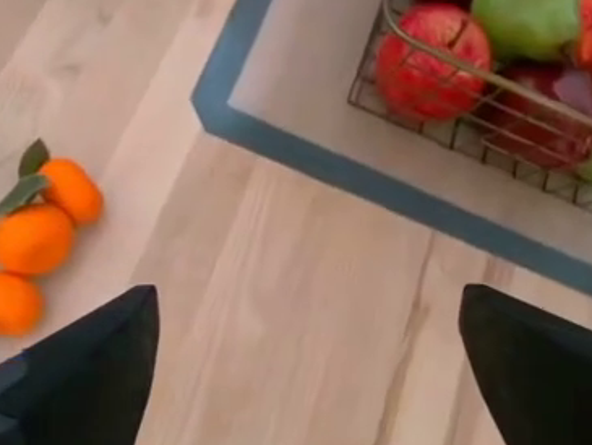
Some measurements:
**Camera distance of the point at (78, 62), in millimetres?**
361 mm

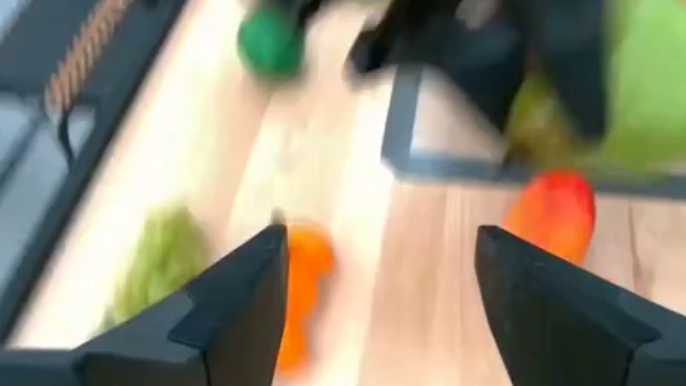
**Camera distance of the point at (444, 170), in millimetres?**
430 mm

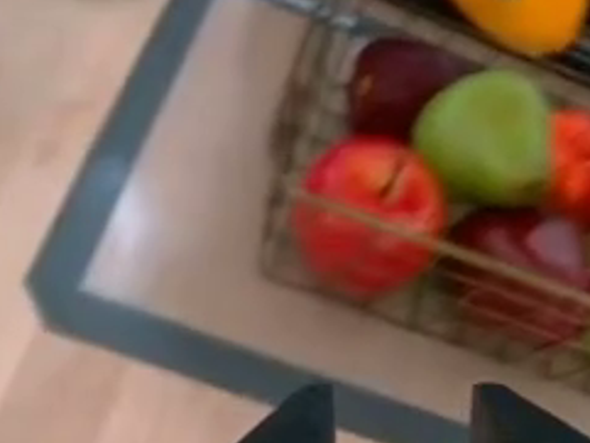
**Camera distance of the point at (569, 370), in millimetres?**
452 mm

